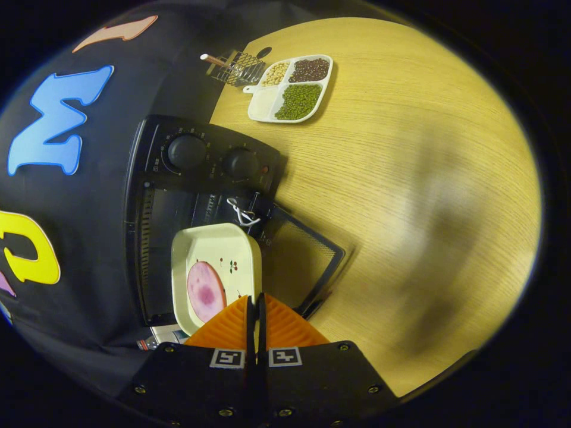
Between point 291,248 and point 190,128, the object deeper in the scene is point 291,248.
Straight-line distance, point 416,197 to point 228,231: 7 inches.
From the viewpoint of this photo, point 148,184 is 6 inches away.
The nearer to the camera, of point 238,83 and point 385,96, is point 385,96.
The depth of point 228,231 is 6 inches.
